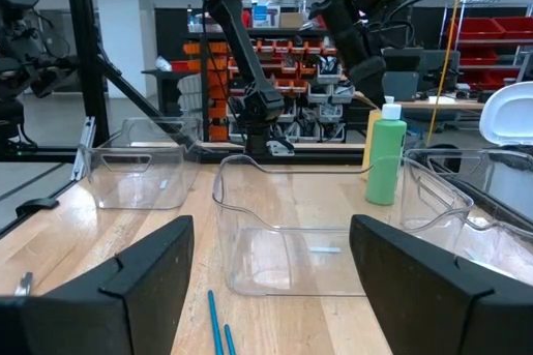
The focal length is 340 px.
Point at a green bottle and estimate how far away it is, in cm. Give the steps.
Location: (389, 127)
Edges: (376, 204), (393, 104)
Apparent span = √((393 − 376)² + (204 − 104)²) = 101 px
Physical span ≈ 16.6 cm
Distance from the camera = focal length × physical span / apparent span = 340 × 16.6 / 101 = 55.9 cm
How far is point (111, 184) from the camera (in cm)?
52.9
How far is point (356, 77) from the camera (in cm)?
58.8
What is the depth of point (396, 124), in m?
0.514
